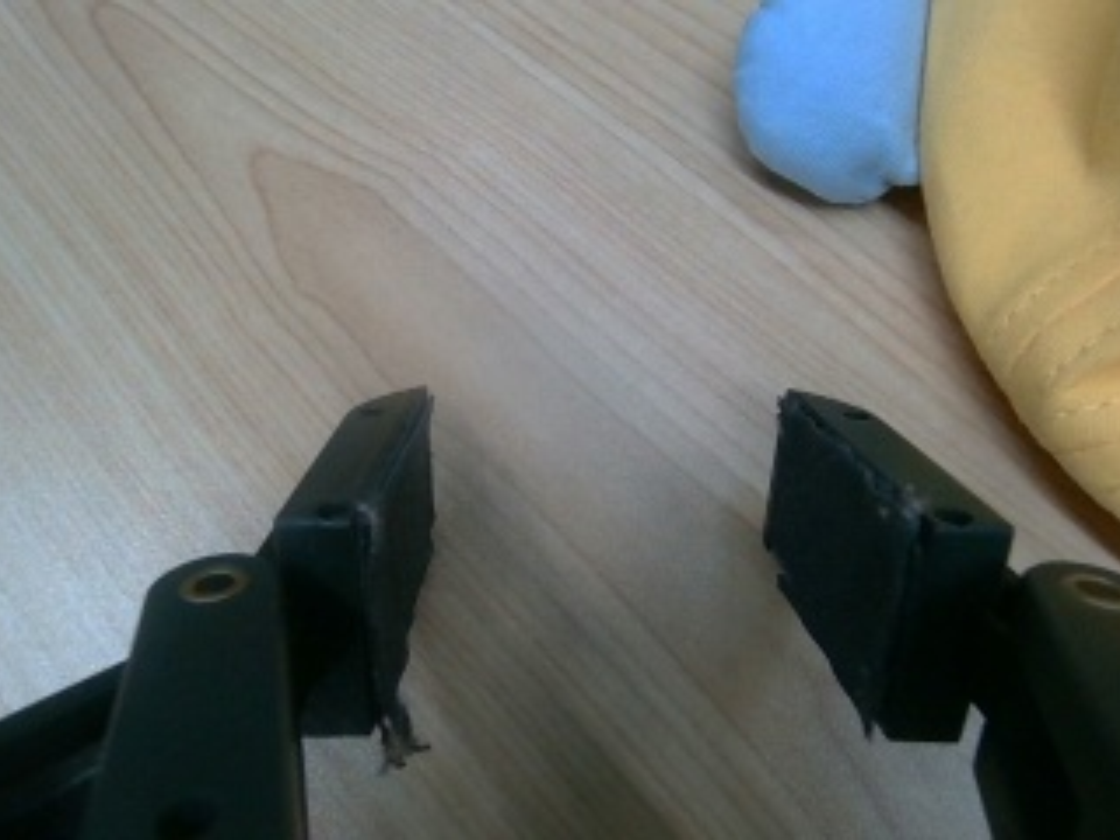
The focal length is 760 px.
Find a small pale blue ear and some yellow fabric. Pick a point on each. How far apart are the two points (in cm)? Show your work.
Small pale blue ear: pixel (831, 61), depth ~ 12.1 cm
Yellow fabric: pixel (1097, 96), depth ~ 10.8 cm
Difference in the image plane ~ 3.5 cm
Depth difference = 12.1 - 10.8 = 1.3 cm
Straight-line distance = sqrt(difference in the image plane**2 + depth difference**2) = sqrt(3.5**2 + 1.3**2) = 3.7 cm
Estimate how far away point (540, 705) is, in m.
0.100
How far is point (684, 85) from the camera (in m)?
0.149
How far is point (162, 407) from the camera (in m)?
0.119
